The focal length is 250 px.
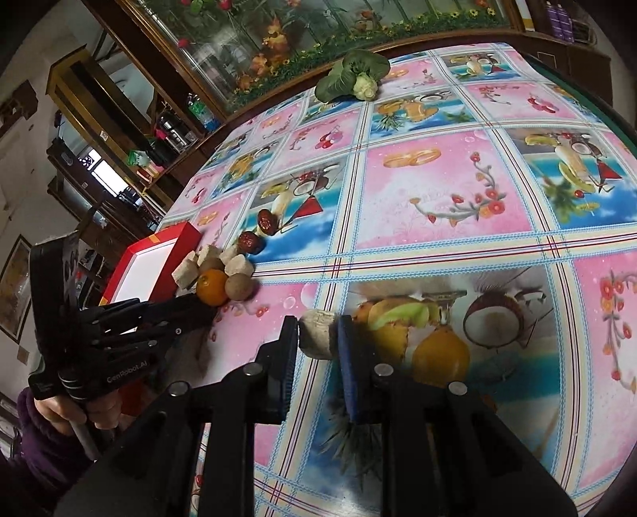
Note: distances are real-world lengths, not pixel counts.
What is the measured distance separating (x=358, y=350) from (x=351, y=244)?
0.095 metres

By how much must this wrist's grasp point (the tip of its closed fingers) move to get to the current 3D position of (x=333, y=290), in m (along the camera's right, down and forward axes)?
(0.010, -0.018, 0.026)

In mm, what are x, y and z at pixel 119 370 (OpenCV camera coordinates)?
(-119, 65, 101)

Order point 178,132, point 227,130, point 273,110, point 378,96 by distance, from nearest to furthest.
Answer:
point 378,96
point 273,110
point 227,130
point 178,132

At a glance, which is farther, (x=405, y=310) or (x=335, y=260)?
(x=335, y=260)

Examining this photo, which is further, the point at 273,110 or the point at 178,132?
the point at 178,132

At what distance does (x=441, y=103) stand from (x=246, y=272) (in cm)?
29.6

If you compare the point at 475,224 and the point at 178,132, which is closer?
the point at 475,224

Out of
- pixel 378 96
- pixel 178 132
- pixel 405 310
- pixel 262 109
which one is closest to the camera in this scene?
pixel 405 310

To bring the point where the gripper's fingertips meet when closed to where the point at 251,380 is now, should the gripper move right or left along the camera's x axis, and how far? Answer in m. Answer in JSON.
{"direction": "left", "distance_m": 0.022}

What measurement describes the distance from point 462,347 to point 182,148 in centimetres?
200.1

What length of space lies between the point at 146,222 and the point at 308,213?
13.150ft

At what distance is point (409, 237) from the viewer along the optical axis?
14.9cm

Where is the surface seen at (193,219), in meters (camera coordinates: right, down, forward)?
(-0.208, -0.072, 0.376)

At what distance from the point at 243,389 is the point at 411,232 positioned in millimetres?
133

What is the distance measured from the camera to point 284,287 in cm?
17.8

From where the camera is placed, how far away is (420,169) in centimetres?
17.8

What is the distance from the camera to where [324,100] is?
1.259 ft

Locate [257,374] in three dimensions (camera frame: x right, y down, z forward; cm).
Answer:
(-1.9, 3.7, 7.4)

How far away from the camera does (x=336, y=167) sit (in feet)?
0.777

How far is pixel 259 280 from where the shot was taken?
7.74 inches

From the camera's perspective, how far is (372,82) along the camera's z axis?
0.295m

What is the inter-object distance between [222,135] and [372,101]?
4.413ft

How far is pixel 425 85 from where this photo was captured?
0.915 feet

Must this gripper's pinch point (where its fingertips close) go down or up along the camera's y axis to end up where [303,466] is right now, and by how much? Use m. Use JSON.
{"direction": "down", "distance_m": 0.070}

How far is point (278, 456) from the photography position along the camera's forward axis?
104 millimetres

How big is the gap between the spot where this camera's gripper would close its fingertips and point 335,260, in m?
0.056
